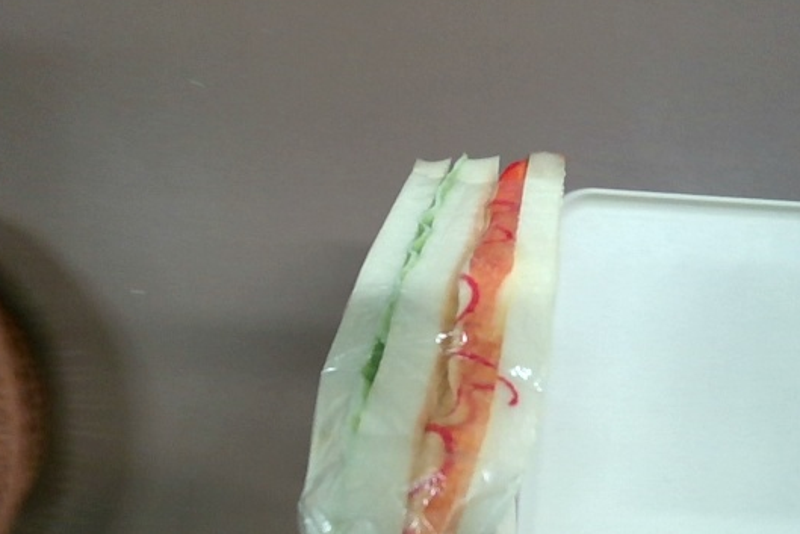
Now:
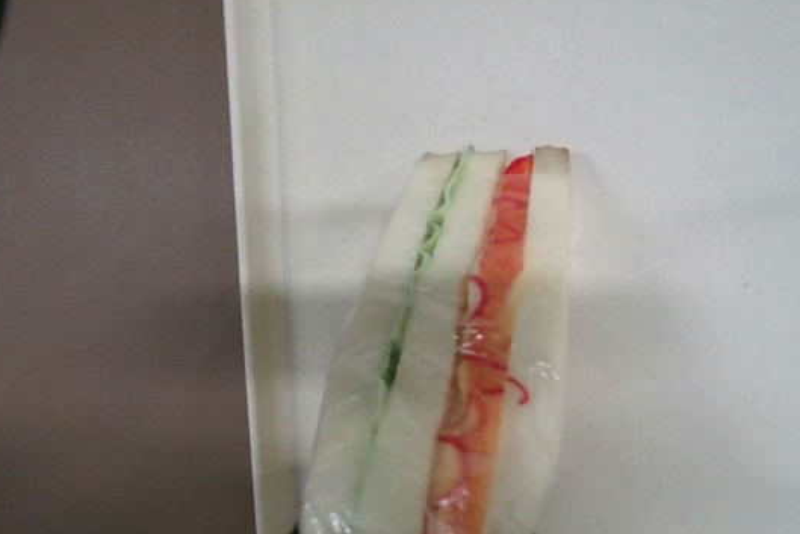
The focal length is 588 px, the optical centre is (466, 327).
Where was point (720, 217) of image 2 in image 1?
[769, 398]
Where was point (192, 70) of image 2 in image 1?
hidden
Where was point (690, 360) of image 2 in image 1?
[749, 468]
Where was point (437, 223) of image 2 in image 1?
moved
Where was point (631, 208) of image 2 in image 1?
[726, 390]
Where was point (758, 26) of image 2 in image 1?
[792, 312]
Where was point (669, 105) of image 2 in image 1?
[748, 343]
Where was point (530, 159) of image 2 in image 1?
moved
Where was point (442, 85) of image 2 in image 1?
[636, 320]
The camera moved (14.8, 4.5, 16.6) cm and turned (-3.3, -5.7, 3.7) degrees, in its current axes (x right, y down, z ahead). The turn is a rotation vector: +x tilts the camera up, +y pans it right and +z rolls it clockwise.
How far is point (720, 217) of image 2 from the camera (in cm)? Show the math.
Match in image 1: (769, 398)
Lens distortion: small
Without the rotation = (769, 398) rotated by (3.3, 5.7, -3.7) degrees = (849, 344)
Disparity in x = 849 - 720 = 129 px
Pixels from centre = 849 - 466 = 383 px
Depth = (focal length * move right - pixels from centre * move ahead) / disparity = (588 * 14.8 - 383 * 16.6) / 129 = (8702.4 - 6357.8) / 129 = 2344.6 / 129 = 18.2 cm
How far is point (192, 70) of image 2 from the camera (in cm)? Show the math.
Match in image 1: hidden, so can't triangulate
Depth by eye ~ 20.2 cm
